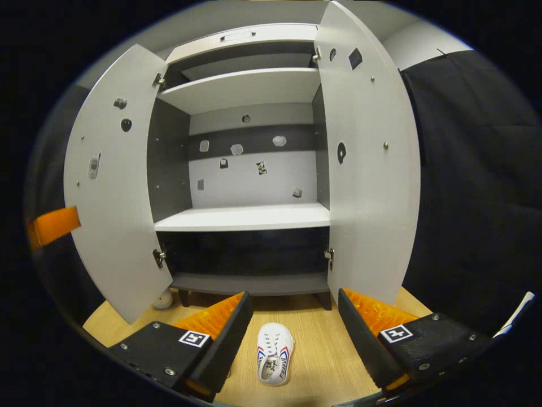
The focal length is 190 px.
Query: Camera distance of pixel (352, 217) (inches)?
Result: 10.9
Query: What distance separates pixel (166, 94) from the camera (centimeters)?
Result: 40.1
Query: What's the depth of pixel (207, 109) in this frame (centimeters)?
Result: 61.0
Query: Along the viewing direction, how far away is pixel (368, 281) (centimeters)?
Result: 21.0
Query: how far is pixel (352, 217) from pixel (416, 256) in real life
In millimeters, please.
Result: 907
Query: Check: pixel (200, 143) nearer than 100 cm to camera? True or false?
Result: True
